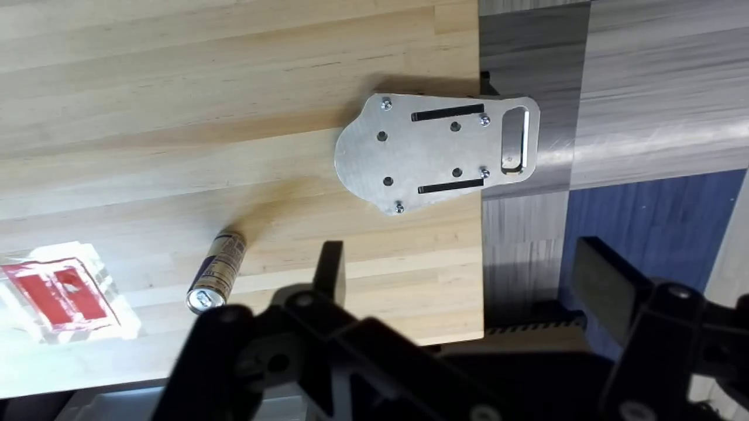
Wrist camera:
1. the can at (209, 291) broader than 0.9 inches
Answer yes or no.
Yes
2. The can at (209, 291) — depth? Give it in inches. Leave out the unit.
22.1
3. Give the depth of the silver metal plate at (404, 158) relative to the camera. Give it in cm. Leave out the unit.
59.9
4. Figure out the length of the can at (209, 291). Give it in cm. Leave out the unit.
13.7
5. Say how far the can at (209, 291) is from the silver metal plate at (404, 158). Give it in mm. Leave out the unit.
317
